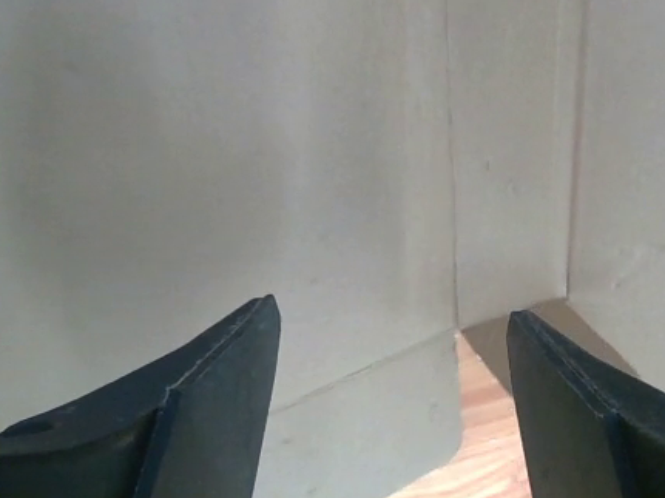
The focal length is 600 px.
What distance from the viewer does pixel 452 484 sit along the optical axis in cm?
28.9

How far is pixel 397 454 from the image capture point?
26.8 cm

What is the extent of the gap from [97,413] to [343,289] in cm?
16.0

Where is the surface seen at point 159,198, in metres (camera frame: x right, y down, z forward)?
(-0.055, -0.016, 0.200)

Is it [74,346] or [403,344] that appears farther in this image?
[403,344]

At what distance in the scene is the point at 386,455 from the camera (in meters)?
0.266

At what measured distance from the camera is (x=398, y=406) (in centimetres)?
26.3

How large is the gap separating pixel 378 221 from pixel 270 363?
0.351 feet

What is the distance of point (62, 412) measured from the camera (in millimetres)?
86

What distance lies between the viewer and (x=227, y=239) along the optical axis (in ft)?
0.701

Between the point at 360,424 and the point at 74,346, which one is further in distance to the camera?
the point at 360,424

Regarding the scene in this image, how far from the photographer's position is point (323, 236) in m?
0.230

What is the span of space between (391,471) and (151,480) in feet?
0.685

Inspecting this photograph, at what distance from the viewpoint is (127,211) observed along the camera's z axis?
0.197 meters

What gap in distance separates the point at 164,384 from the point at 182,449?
1.1 cm

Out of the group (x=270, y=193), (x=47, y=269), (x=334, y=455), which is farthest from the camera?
(x=334, y=455)

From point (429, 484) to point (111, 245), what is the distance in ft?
0.595

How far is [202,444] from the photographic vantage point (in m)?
0.097

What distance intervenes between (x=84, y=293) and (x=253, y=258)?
56 millimetres

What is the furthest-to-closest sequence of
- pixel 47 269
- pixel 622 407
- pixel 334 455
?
pixel 334 455 → pixel 47 269 → pixel 622 407

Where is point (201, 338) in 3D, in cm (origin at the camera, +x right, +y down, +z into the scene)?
(-2.5, 1.7, 11.9)

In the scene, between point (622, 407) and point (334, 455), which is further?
point (334, 455)

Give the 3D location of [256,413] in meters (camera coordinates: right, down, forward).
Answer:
(-0.016, 0.035, 0.132)
